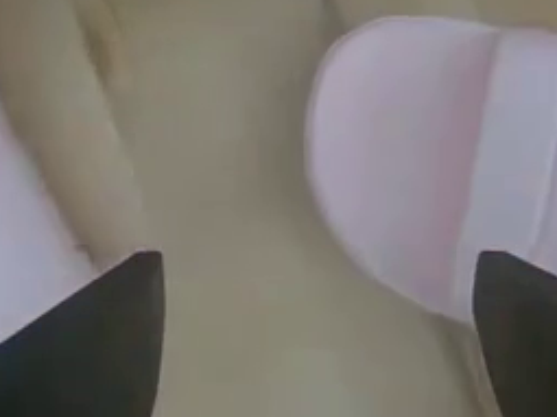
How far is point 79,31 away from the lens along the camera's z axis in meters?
0.260

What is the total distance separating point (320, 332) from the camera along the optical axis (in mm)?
262

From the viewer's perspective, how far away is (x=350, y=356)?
262mm

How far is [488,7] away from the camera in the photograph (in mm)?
246

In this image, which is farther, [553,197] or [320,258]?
[320,258]

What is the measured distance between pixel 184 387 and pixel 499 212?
0.436 ft

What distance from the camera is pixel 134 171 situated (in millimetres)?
263

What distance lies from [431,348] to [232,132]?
0.346 ft

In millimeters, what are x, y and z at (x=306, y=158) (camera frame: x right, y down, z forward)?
(10, -18, 255)

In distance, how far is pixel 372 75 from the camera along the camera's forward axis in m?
0.246

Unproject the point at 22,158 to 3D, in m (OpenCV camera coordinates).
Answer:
(-0.094, -0.019, 0.258)

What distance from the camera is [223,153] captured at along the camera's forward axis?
25.9cm

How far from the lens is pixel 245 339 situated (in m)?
0.265

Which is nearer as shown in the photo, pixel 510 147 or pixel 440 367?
pixel 510 147

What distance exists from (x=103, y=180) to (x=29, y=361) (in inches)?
7.87

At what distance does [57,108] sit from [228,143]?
2.61 inches

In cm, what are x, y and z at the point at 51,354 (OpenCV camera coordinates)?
(-2.3, 1.4, 7.2)

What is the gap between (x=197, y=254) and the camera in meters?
0.264

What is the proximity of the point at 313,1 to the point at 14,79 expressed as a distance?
0.117 m

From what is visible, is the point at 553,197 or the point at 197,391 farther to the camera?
the point at 197,391

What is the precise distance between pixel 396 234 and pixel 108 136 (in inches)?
4.39
